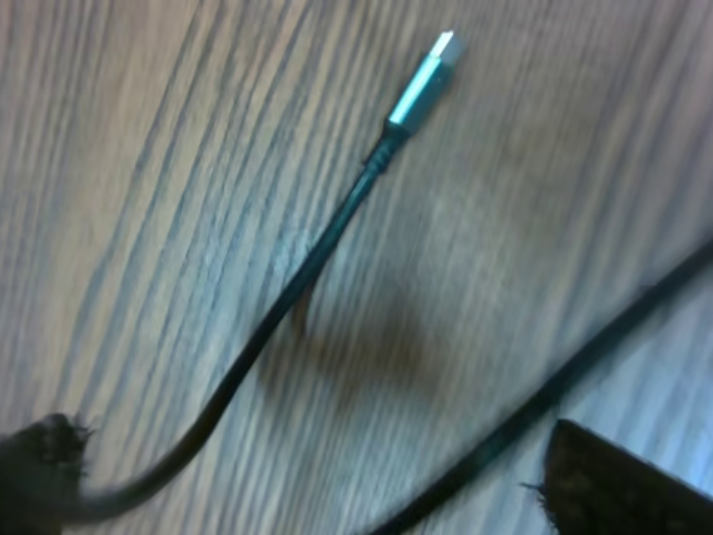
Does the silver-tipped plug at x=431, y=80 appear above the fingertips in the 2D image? Yes.
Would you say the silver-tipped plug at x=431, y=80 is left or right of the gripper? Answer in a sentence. With the gripper as reference, the silver-tipped plug at x=431, y=80 sits to the right.
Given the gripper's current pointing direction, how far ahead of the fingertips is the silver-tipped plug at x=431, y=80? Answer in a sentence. In the pointing direction, the distance still to close between the jaws and the silver-tipped plug at x=431, y=80 is 8.1 centimeters.
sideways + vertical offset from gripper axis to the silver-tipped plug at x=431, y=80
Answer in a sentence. To center the silver-tipped plug at x=431, y=80 on the tool axis, the gripper moves 3.3 centimeters right and 6.2 centimeters up.
